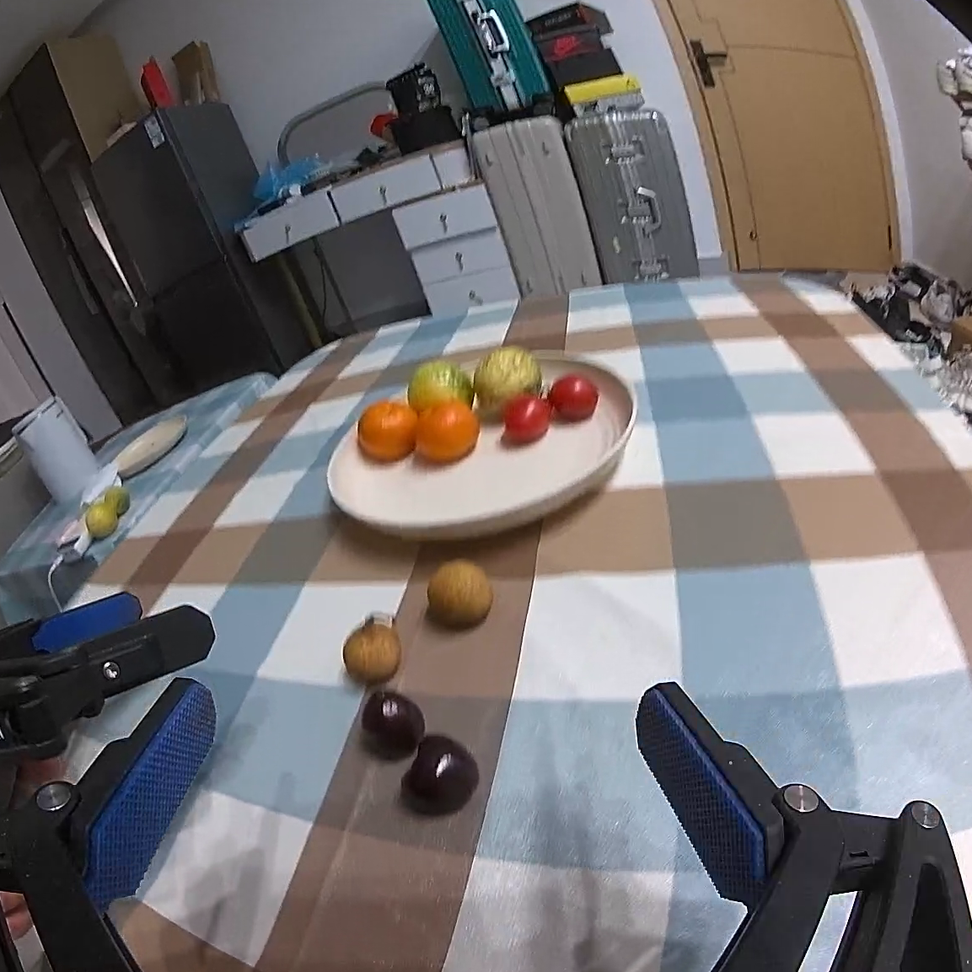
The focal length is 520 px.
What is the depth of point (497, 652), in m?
0.220
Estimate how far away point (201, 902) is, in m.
0.161
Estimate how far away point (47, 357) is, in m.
2.594
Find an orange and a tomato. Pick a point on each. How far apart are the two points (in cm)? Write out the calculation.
Orange: pixel (449, 427), depth ~ 32.4 cm
Tomato: pixel (524, 412), depth ~ 31.8 cm
Offset in the image plane ~ 4.9 cm
Depth offset = 32.4 - 31.8 = 0.6 cm
Total distance = sqrt(offset in the image plane**2 + depth offset**2) = sqrt(4.9**2 + 0.6**2) = 4.9 cm
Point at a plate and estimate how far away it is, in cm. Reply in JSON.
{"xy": [501, 489], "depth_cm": 30.2}
